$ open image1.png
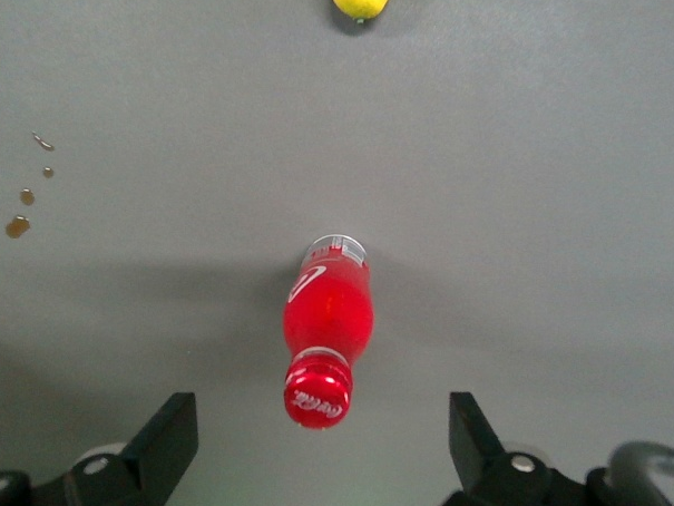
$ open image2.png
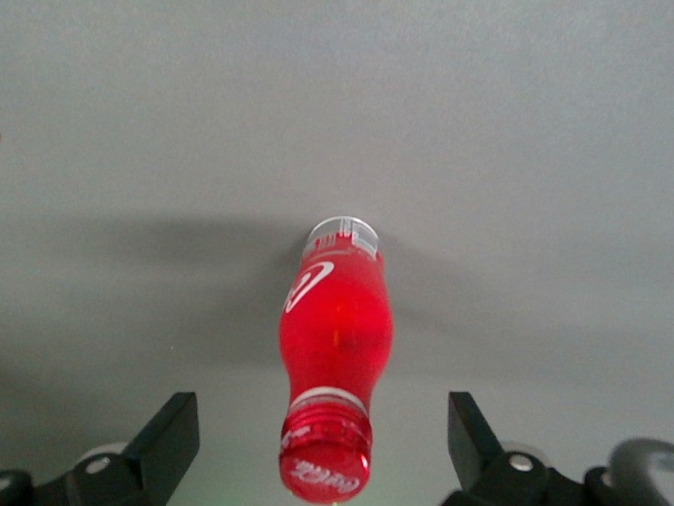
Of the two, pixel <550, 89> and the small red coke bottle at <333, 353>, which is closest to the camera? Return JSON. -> {"value": "small red coke bottle at <333, 353>"}
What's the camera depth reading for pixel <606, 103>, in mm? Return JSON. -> {"value_mm": 260}
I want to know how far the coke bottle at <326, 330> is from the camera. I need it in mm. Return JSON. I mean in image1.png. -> {"value_mm": 201}
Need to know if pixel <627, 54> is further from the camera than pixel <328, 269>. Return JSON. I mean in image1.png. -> {"value": true}
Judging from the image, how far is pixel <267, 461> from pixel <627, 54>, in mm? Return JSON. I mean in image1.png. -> {"value_mm": 448}
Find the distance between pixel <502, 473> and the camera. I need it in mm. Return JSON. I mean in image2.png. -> {"value_mm": 91}
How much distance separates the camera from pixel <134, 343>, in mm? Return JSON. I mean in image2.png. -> {"value_mm": 325}
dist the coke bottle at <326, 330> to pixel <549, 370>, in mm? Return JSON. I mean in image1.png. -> {"value_mm": 264}
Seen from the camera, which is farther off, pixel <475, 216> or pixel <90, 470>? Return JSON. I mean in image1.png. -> {"value": "pixel <475, 216>"}
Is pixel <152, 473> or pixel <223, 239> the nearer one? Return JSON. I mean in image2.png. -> {"value": "pixel <152, 473>"}
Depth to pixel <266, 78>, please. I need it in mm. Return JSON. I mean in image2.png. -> {"value_mm": 260}
